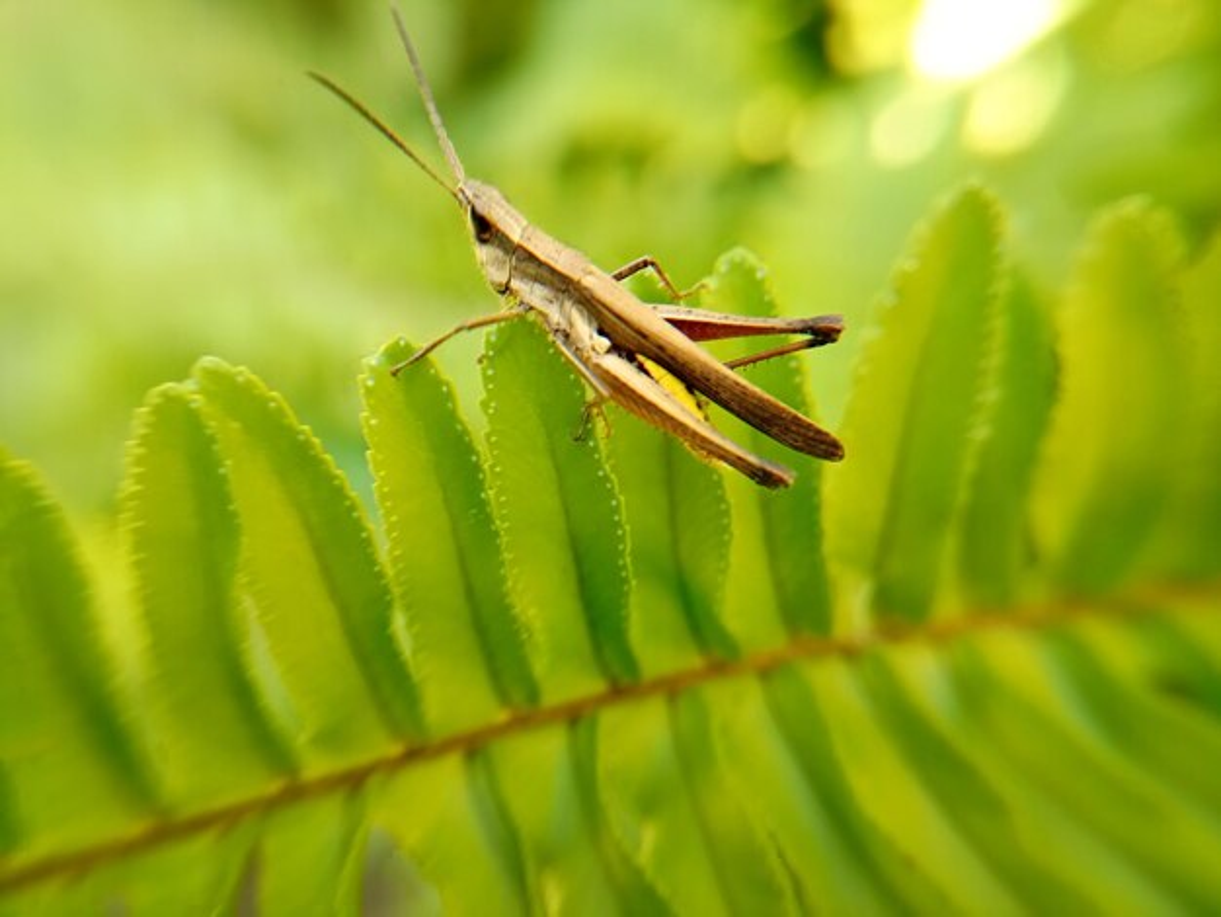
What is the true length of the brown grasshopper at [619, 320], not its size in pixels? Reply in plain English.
Judging from the image, the brown grasshopper at [619, 320] is about 3.4 cm long.
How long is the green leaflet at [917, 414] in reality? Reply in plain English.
The object referred to as the green leaflet at [917, 414] is roughly 2.1 cm long.
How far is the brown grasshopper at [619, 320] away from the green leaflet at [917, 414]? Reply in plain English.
A straight line from the brown grasshopper at [619, 320] to the green leaflet at [917, 414] would be 1.8 cm long.
